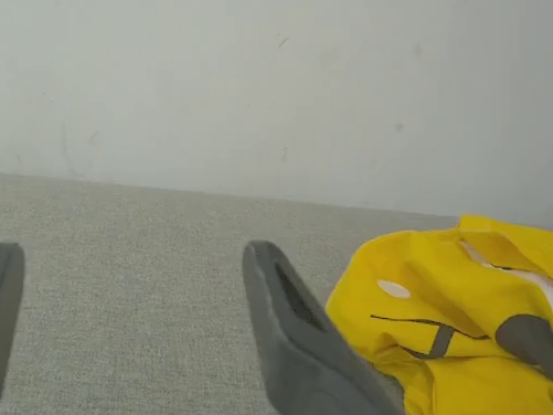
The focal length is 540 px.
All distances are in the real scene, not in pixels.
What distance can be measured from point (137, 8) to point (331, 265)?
343 mm

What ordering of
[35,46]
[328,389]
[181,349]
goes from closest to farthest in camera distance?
[328,389]
[181,349]
[35,46]

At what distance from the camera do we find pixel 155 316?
0.31 m

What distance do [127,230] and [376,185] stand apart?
0.38m

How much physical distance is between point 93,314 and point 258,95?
14.96 inches

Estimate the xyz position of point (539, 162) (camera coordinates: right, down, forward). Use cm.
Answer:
(30.3, -5.4, 71.6)

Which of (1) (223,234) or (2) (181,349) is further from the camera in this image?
(1) (223,234)

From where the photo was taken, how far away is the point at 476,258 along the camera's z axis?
28.9 cm

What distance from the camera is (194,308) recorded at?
0.32m

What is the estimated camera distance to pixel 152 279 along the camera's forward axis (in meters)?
0.34

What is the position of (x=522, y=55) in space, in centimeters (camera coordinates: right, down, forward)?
(26.1, -16.5, 64.5)

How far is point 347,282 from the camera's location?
317 mm

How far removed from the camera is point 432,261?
11.34 inches

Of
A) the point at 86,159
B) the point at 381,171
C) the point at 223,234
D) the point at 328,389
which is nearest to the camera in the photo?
the point at 328,389

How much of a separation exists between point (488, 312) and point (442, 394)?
0.04 m

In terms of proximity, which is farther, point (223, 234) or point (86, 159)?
point (86, 159)

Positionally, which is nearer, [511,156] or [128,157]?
[128,157]

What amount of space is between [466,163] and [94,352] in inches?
21.49

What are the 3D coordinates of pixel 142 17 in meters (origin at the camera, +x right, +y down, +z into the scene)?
(-0.139, -0.203, 0.556)

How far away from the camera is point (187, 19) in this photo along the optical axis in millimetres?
565

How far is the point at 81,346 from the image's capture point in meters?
0.28

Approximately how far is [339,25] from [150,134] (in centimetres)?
23.8

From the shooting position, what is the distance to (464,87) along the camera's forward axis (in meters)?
0.65
